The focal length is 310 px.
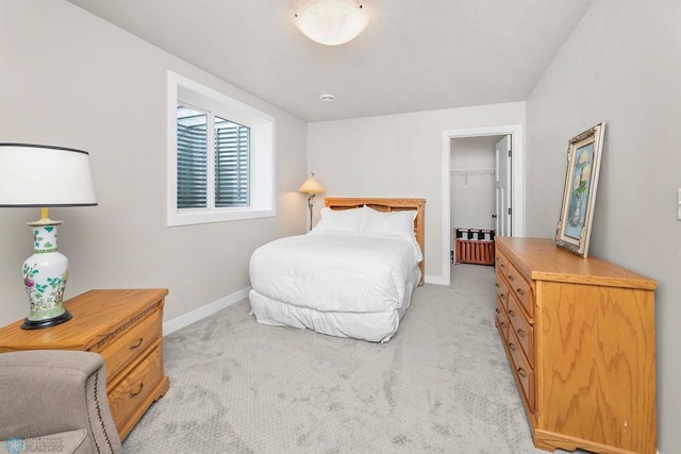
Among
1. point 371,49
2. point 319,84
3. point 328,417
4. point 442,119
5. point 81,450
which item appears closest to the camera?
point 81,450

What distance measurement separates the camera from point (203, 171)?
328cm

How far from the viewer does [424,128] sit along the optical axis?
163 inches

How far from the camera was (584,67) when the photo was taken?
2.00 metres

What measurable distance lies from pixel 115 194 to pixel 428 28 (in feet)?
8.21

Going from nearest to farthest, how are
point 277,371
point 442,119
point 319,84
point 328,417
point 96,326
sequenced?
1. point 96,326
2. point 328,417
3. point 277,371
4. point 319,84
5. point 442,119

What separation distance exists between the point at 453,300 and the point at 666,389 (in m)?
2.28

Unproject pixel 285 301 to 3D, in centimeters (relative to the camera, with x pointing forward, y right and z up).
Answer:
(264, -47, -64)

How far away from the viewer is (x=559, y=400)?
4.47 feet

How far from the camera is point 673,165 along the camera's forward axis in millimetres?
1212

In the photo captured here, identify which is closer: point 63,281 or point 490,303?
point 63,281

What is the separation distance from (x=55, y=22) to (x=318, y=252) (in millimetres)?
2248

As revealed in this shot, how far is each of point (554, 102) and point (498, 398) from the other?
237 centimetres

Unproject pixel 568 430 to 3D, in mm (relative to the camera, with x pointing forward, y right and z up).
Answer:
(1356, 1008, -897)

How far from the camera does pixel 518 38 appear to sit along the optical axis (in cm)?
228

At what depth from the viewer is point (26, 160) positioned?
119 centimetres

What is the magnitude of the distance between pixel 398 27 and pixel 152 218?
2.35 metres

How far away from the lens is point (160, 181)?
2.53 metres

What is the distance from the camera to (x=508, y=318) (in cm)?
211

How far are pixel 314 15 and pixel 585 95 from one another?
5.88 ft

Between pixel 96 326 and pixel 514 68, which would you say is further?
pixel 514 68

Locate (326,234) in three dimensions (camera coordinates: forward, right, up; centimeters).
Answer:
(379, -18, -9)

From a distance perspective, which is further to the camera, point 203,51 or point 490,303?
point 490,303
